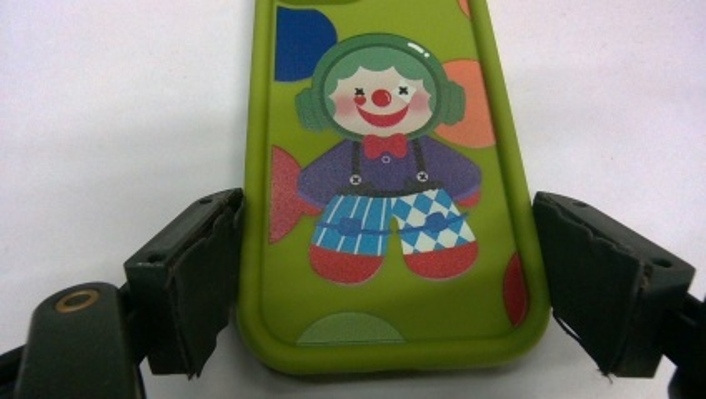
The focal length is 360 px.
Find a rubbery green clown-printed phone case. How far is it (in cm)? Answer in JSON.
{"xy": [393, 271], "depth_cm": 8.5}
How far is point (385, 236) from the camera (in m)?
0.087
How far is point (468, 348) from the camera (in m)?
0.080
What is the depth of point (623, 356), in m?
0.061
